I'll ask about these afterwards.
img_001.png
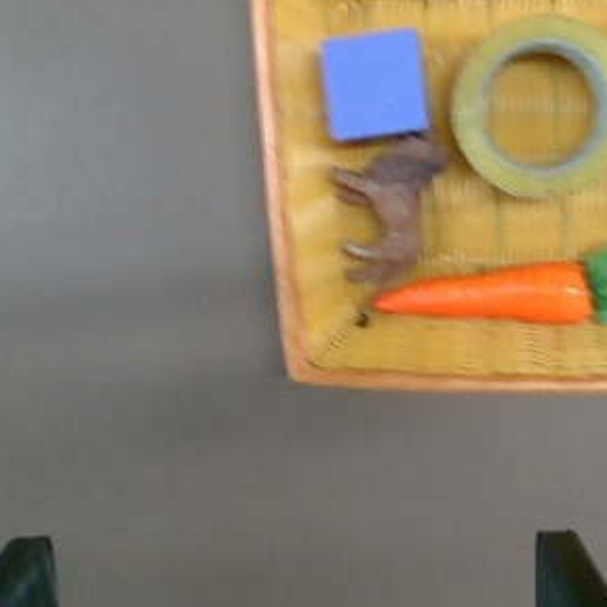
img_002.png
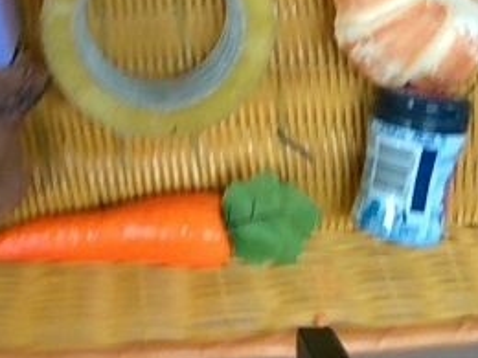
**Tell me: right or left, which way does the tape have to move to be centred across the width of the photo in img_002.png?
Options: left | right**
right

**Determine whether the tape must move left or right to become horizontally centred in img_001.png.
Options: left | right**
left

